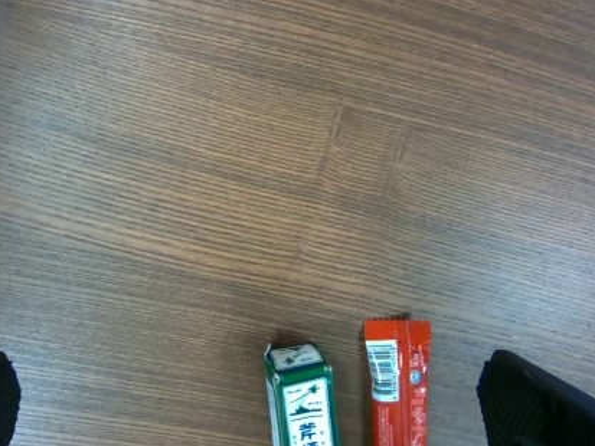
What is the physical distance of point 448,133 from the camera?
9.94 inches

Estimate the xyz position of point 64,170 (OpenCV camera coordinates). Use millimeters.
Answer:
(-113, -26, 216)

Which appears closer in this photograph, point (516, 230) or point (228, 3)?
point (228, 3)

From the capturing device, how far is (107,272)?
226 millimetres

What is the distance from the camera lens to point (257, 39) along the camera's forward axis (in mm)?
226

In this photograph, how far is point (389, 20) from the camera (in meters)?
0.238

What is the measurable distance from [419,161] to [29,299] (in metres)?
0.211

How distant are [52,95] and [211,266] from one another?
0.113 meters

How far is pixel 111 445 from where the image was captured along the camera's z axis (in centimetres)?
23.9

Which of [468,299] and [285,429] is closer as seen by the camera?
[285,429]

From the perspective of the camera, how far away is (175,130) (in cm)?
22.4

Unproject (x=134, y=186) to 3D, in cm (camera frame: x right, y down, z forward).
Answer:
(-8.0, -1.8, 22.4)

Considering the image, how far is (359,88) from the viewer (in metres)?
0.240

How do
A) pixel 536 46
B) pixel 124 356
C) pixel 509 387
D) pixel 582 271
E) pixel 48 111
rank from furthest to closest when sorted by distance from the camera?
pixel 582 271, pixel 536 46, pixel 124 356, pixel 48 111, pixel 509 387

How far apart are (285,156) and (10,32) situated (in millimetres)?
143

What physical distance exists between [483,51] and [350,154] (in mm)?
88

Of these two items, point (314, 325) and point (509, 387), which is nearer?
point (509, 387)

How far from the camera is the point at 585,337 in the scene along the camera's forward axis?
286 millimetres

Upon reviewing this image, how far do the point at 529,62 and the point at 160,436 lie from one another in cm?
27.8

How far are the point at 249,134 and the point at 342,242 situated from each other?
0.074m

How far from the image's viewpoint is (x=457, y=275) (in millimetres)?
265

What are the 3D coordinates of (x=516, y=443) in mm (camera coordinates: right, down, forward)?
(39, 40, 89)

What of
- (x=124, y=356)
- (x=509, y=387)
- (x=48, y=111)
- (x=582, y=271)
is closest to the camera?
(x=509, y=387)
